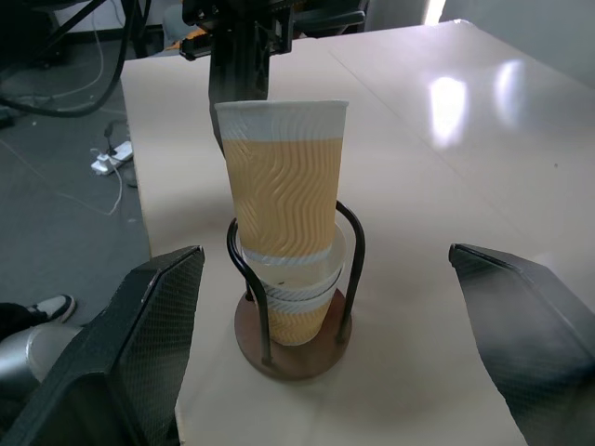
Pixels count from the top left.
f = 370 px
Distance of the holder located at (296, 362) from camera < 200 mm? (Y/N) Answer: N
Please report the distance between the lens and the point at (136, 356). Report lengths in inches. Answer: 2.5 in
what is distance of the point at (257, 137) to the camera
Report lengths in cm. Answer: 16.1 cm
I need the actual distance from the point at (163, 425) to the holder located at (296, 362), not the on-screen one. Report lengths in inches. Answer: 9.5 in
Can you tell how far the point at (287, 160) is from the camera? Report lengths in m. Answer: 0.167 m
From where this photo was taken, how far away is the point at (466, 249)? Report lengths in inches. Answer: 3.8 in
